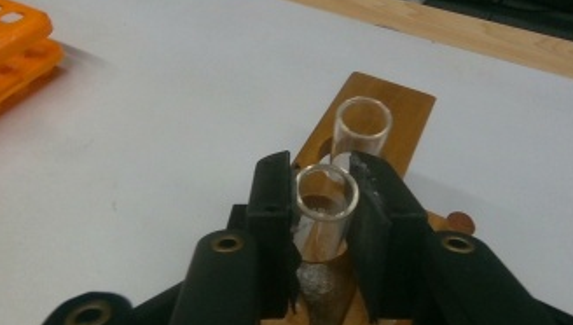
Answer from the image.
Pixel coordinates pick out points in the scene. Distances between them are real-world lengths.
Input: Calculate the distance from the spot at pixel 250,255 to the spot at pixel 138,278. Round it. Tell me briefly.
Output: About 0.15m.
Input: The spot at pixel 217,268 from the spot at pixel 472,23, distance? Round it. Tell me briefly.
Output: About 0.41m.
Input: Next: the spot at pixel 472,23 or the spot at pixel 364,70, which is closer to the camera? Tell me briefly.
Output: Going with the spot at pixel 364,70.
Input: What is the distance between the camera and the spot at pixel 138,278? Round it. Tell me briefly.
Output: I'd say 0.19m.
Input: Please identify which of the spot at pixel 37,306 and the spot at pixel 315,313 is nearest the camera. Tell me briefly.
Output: The spot at pixel 315,313 is closest.
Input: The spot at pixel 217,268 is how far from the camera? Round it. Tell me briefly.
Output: It's 0.06m away.
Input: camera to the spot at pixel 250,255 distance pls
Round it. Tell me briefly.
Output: 0.07m, roughly.
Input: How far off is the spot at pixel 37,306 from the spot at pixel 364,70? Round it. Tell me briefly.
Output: Roughly 0.26m.
